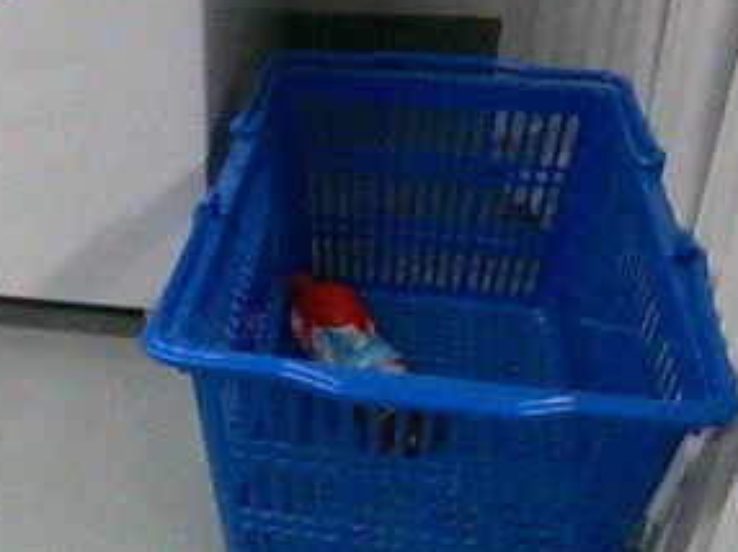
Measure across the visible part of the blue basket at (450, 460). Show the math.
True size ≈ 33.3 cm
Edges: (165, 289), (734, 376)
Apparent size = sqrt((734 - 165)^2 + (376 - 289)^2) = 576 px
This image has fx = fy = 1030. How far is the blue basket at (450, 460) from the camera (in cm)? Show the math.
Distance from the camera = focal length * true size / apparent size = 1030 * 33.3 / 576 = 59.5 cm
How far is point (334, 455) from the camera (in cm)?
64.9
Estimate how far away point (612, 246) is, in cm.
78.9
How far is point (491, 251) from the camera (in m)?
0.97
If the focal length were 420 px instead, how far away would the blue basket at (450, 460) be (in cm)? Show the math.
Distance from the camera = focal length * true size / apparent size = 420 * 33.3 / 576 = 24.3 cm
